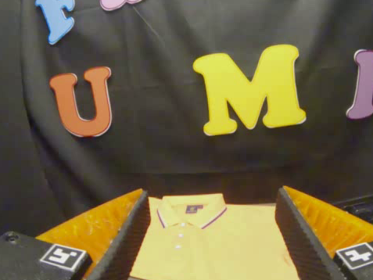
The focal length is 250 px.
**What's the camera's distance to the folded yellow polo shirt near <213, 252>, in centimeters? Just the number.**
41.2

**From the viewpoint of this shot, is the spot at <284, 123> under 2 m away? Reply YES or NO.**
YES

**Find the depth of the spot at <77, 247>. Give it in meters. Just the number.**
0.091

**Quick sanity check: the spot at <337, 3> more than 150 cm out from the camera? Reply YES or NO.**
NO

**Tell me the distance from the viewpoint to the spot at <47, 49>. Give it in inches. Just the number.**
36.0

